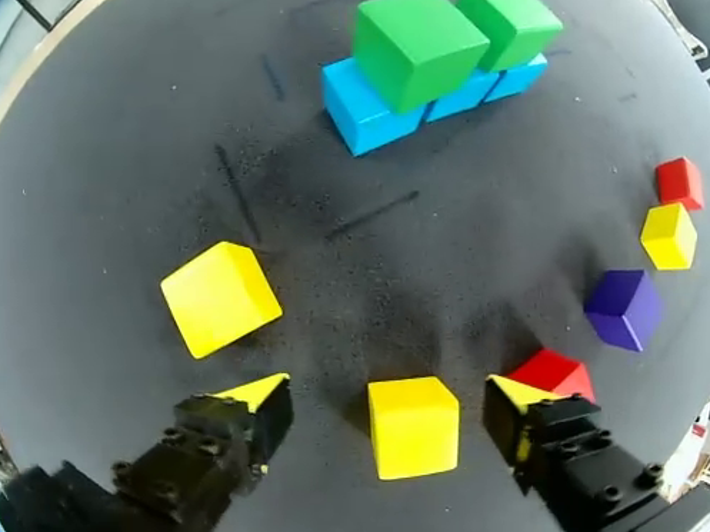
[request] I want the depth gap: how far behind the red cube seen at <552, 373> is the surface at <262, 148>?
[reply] About 0.02 metres.
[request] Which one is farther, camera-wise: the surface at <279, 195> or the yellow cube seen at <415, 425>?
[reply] The surface at <279, 195>.
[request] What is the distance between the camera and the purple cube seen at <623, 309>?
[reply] About 0.09 metres.
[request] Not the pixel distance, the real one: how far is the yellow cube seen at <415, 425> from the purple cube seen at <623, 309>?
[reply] About 0.11 metres.
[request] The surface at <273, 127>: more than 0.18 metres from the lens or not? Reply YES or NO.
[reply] NO.
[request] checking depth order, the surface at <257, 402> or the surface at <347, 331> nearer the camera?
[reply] The surface at <257, 402>.
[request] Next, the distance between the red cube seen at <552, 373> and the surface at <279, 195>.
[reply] About 0.14 metres.
